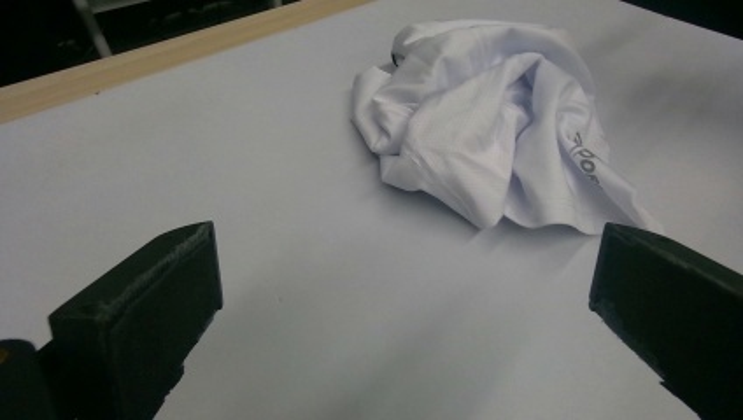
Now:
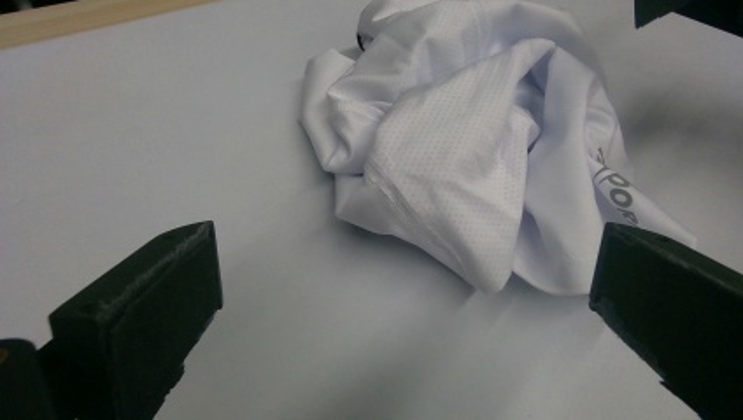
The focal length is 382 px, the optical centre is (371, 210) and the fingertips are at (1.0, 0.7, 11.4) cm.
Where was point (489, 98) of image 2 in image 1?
[486, 98]
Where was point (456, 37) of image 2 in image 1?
[465, 55]
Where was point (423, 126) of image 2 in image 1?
[439, 118]
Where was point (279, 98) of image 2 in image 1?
[335, 104]
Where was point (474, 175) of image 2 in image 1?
[475, 149]
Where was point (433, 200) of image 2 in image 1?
[447, 165]
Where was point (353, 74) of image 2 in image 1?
[390, 84]
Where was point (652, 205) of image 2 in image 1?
[610, 170]
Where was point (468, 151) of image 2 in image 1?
[471, 133]
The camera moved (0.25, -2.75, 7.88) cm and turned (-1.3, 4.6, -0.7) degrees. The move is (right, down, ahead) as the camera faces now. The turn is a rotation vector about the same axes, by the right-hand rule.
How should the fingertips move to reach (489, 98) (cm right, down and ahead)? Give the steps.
Match in image 1: (486, 98)
Lens distortion: small
Corrected for the turn = (486, 98) rotated by (1.3, -4.6, 0.7) degrees = (455, 92)
Parallax in x = 455 - 489 = -34 px
Pixels from centre = 455 - 371 = 84 px
Depth = (focal length * move right - pixels from centre * move ahead) / parallax = (382 * 0.25 - 84 * 7.88) / (-34) = (95.5 - 661.92) / (-34) = -566.42 / (-34) = 16.7 cm
Right of the camera = (x - centre x) * depth / focal length = (489 - 371) * 16.7 / 382 = 5.2 cm
Down from the camera = (y - centre y) * depth / focal length = (98 - 210) * 16.7 / 382 = -4.9 cm
From the fingertips = (right, down, depth) - fingertips = (5.2, -4.9, 16.7) - (1.0, 0.7, 11.4) = (4.2, -5.6, 5.3) cm
Is that point where the fingertips would close? no
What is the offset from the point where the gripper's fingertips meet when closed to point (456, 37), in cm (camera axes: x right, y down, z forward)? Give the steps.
Match in image 1: (465, 55)
Lens distortion: small
Corrected for the turn = (465, 55) rotated by (1.3, -4.6, 0.7) degrees = (436, 48)
Parallax in x = 436 - 456 = -20 px
Pixels from centre = 436 - 371 = 65 px
Depth = (focal length * move right - pixels from centre * move ahead) / parallax = (382 * 0.25 - 65 * 7.88) / (-20) = (95.5 - 512.2) / (-20) = -416.7 / (-20) = 20.8 cm
Right of the camera = (x - centre x) * depth / focal length = (456 - 371) * 20.8 / 382 = 4.6 cm
Down from the camera = (y - centre y) * depth / focal length = (37 - 210) * 20.8 / 382 = -9.4 cm
From the fingertips = (right, down, depth) - fingertips = (4.6, -9.4, 20.8) - (1.0, 0.7, 11.4) = (3.6, -10.1, 9.4) cm
Is that point where the fingertips would close? no
